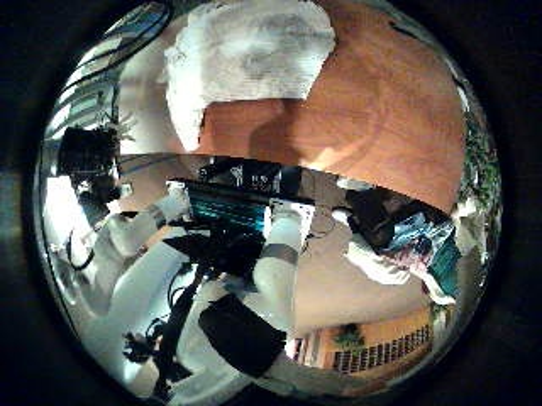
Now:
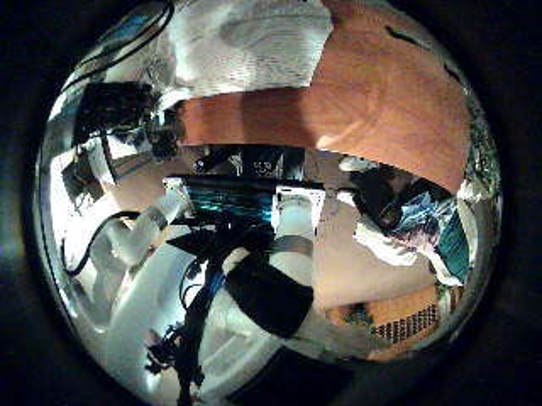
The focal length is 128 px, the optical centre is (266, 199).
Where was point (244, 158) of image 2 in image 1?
[244, 170]
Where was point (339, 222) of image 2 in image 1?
[331, 240]
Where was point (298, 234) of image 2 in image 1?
[285, 243]
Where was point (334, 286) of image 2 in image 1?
[324, 306]
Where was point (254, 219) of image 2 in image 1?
[247, 228]
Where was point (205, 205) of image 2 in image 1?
[203, 210]
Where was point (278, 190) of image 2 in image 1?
[271, 202]
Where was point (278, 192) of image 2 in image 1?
[271, 204]
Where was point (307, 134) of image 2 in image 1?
[299, 154]
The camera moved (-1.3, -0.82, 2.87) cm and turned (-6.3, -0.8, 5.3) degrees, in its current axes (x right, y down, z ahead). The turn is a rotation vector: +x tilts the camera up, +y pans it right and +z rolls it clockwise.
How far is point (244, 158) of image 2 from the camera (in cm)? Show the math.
Match in image 1: (244, 170)
Lens distortion: small
With the camera's turn undone = (244, 170) rotated by (6.3, 0.8, -5.3) degrees = (242, 157)
Shift in x = 242 - 244 = -2 px, too small to triangulate
Depth by eye ≈ 72.4 cm
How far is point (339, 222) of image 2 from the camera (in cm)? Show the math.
Match in image 1: (331, 240)
Lens distortion: too large to triangulate
Depth by eye ≈ 117.1 cm
